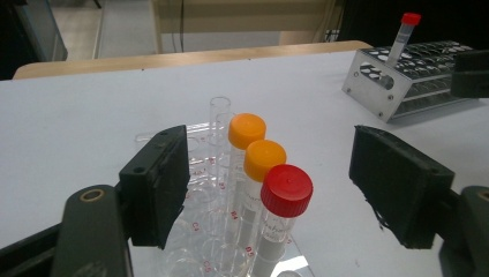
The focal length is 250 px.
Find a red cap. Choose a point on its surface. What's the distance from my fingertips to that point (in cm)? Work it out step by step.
Where the fingertips would meet: pixel (266, 143), depth ≈ 11.2 cm
Red cap: pixel (287, 182), depth ≈ 10.4 cm
Ahead = object depth - fingertip depth = 10.4 - 11.2 = -0.8 cm
Right of the fingertips ≈ 0.8 cm
Down from the fingertips ≈ 1.6 cm
Total distance = sqrt(ahead^2 + right^2 + down^2) = sqrt((-0.8)^2 + 0.8^2 + 1.6^2) = 2.0 cm
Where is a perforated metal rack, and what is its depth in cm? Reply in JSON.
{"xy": [405, 89], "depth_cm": 33.6}
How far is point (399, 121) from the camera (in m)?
0.380
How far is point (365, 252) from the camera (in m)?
0.217
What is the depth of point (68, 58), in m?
1.851
